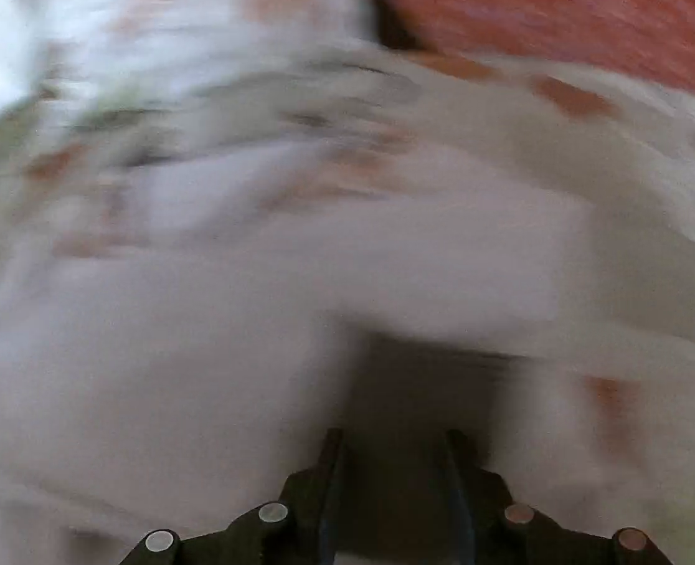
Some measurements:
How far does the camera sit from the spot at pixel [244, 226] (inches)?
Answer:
7.0 in
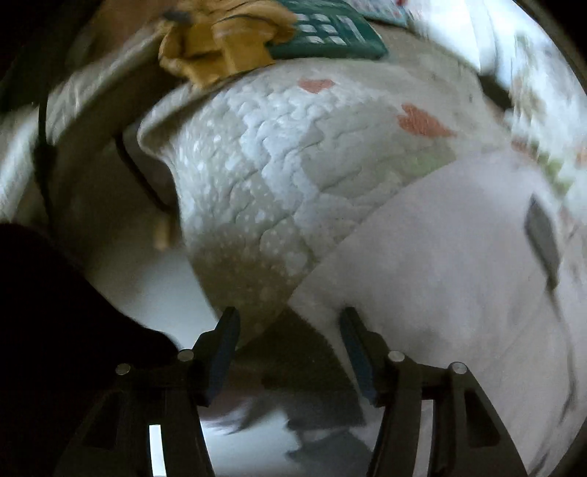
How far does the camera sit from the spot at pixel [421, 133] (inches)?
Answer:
6.9 in
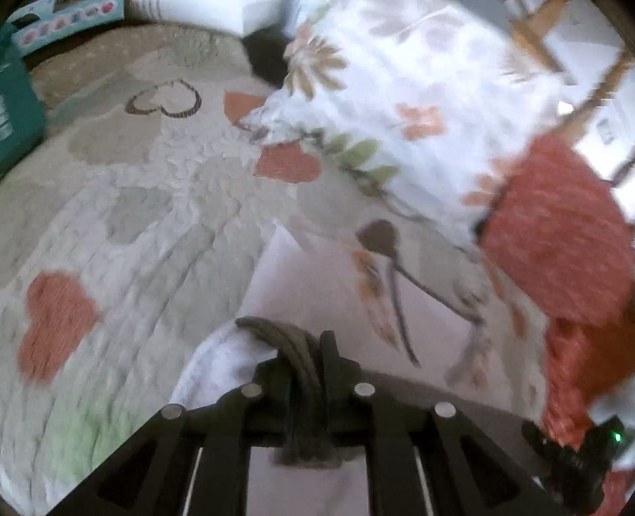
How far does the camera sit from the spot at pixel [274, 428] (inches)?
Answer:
2.5 in
